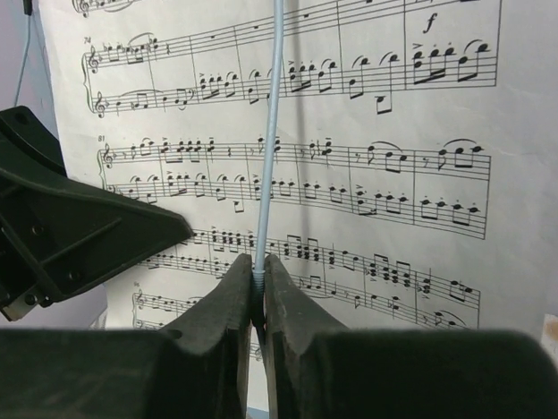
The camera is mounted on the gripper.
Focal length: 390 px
* **depth reading for the page at (396, 175) (metres):** 0.137
* **the point at (137, 391) depth (metres):** 0.030
* **the point at (397, 316) z distance from camera (metres):** 0.155
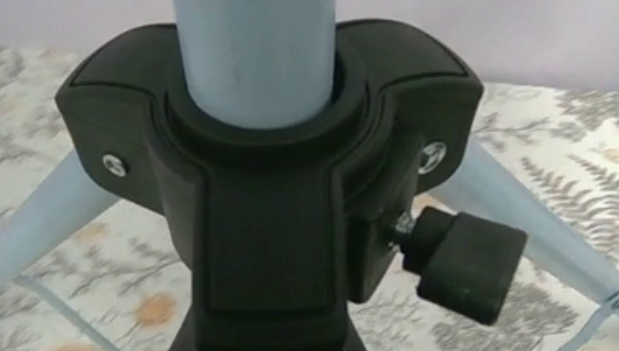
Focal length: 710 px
* **depth reading for the point at (549, 330) (metres):** 0.365
* **the point at (442, 322) depth (metres):** 0.367
* **the point at (10, 160) z distance from camera (metres):** 0.439
